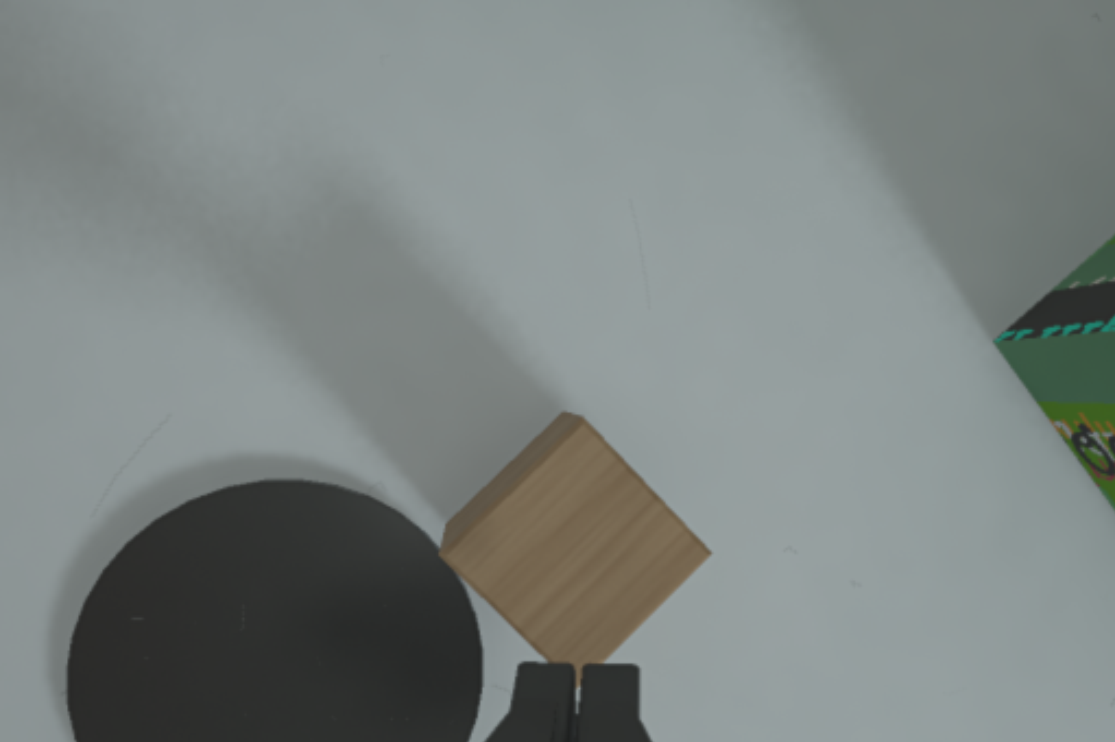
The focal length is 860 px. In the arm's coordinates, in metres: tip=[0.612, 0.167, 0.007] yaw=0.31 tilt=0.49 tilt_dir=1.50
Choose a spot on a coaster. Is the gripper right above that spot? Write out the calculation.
Coaster: at (276, 675)
Spot straight below the gripper: (566, 655)
Offset right in the image ≈ -0.062 m
Offset up in the image ≈ -0.014 m
Image right, in the arm's axes = (cos(yaw), sin(yaw)) = (cos(0.31), sin(0.31)) = (0.952, 0.305)
Image up, in the arm's axes = (-sin(yaw), cos(yaw)) = (-0.305, 0.952)
Move = offset right × image right + offset up × image up = -0.062 × (0.952, 0.305) + (-0.014) × (-0.305, 0.952) = (-0.055, -0.032) m
Target = tip + move = (0.612, 0.167) + (-0.055, -0.032) = (0.557, 0.135) m
Distance to move = √((-0.055)² + (-0.032)²) = 0.064 m
Lined up (within 0.02 m)? 0.064 ≥ 0.02, so no
